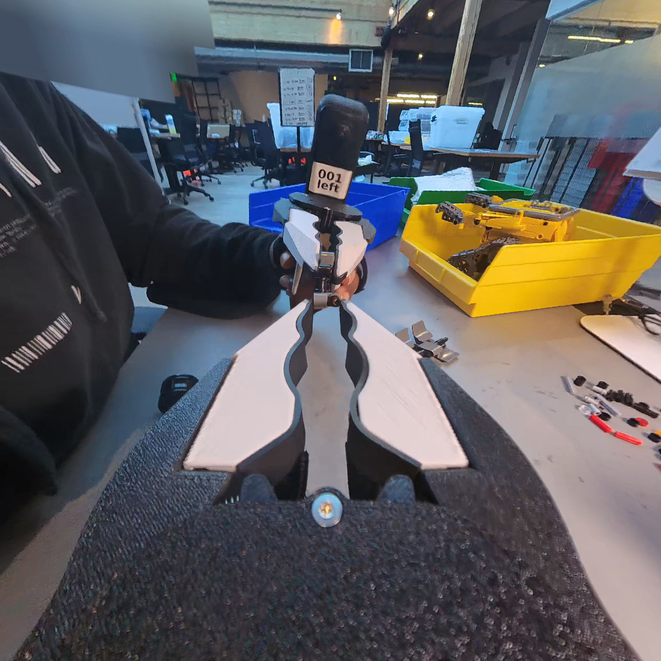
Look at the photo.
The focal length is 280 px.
Depth estimate for the point at (7, 609), please. 0.138 meters.
Give the depth of the point at (641, 365) relative to the camera. 0.296 meters.
Looking at this photo, what's the depth of the point at (276, 474)? 0.072 meters.
